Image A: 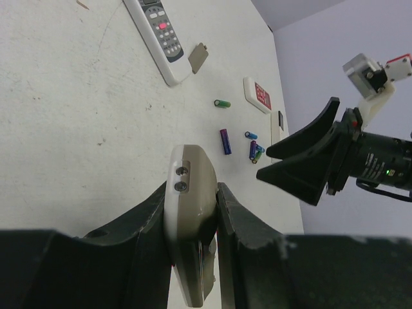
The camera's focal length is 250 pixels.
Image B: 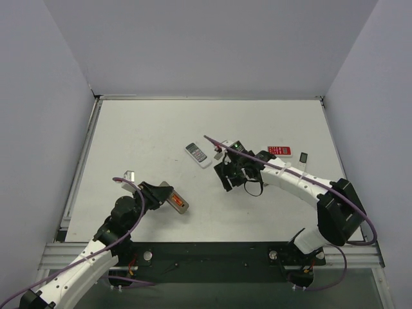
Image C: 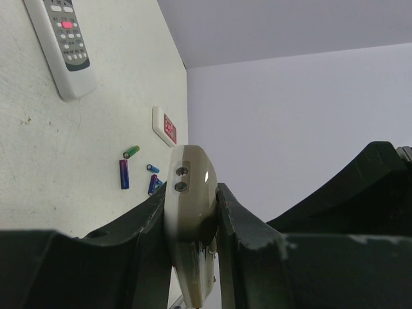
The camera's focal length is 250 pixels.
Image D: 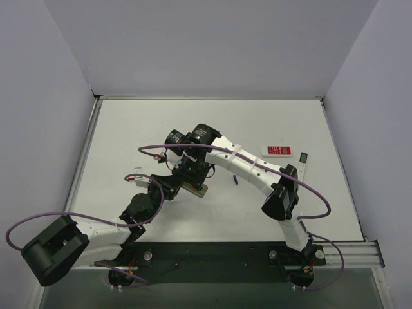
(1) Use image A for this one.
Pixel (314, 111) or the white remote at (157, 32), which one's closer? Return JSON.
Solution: {"value": "white remote at (157, 32)"}
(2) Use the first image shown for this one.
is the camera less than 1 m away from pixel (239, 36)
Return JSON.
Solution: {"value": true}
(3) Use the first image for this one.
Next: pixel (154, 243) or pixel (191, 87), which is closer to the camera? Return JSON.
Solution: {"value": "pixel (154, 243)"}
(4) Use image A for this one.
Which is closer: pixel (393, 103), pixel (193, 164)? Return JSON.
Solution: {"value": "pixel (193, 164)"}
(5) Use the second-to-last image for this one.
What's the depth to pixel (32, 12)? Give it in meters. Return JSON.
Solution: {"value_m": 0.216}
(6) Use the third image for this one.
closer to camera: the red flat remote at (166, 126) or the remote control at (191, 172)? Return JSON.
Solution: {"value": "remote control"}
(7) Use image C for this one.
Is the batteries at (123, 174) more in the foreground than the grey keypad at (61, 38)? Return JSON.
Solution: {"value": false}
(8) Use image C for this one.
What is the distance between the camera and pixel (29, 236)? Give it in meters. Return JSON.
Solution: {"value_m": 0.033}
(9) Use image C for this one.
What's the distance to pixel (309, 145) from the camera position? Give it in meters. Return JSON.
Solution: {"value_m": 0.803}
